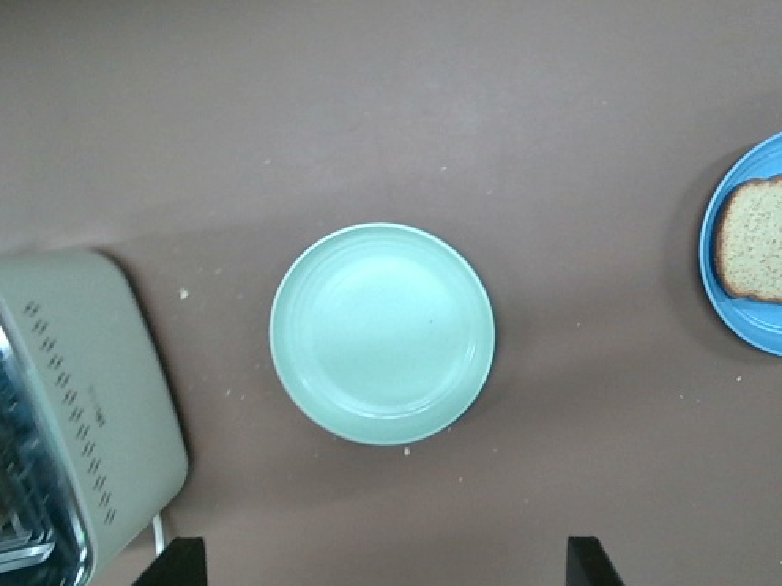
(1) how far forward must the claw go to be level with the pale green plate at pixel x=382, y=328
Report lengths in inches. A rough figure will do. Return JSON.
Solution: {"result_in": 15}
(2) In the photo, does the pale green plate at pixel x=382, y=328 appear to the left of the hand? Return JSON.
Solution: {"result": true}
